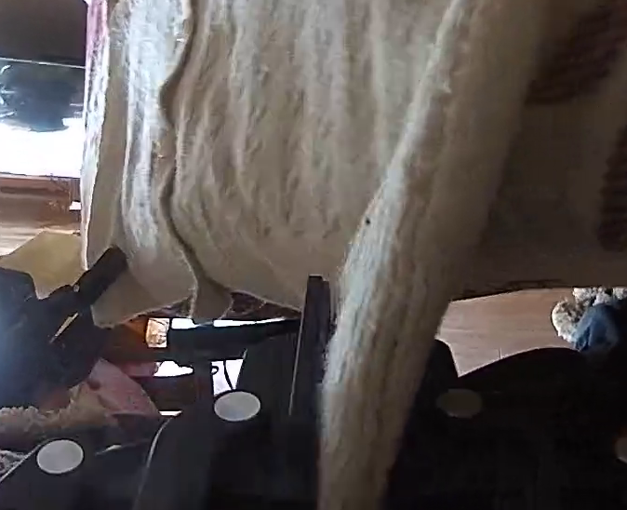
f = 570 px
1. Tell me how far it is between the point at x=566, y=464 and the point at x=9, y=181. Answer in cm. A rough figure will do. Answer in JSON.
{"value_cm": 417}
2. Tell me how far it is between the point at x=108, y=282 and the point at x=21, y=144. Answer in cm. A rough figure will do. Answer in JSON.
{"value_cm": 358}
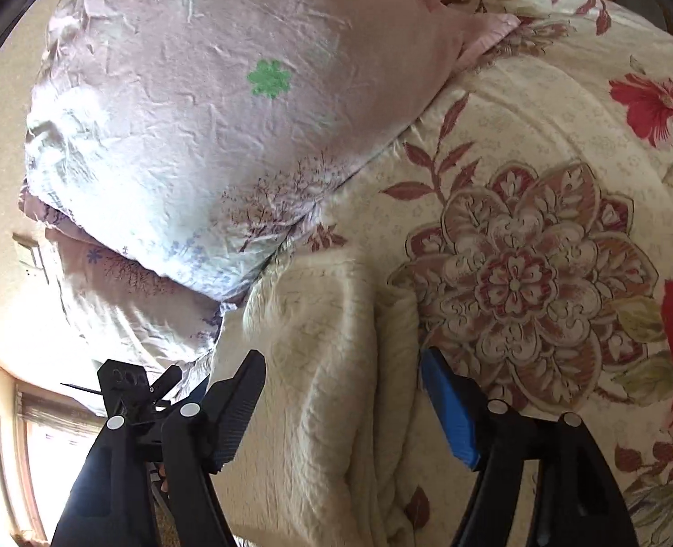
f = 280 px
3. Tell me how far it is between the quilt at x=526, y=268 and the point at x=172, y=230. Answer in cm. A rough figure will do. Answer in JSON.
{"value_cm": 26}
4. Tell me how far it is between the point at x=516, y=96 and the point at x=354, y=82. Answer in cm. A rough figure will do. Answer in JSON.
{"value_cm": 10}
